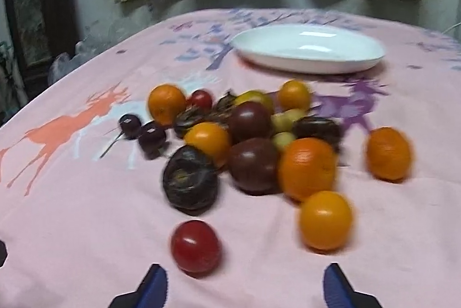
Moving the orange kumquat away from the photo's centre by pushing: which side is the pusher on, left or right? Left.
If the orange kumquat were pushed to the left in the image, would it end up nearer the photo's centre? Yes.
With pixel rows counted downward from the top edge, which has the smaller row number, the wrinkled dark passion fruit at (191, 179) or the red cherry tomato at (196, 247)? The wrinkled dark passion fruit.
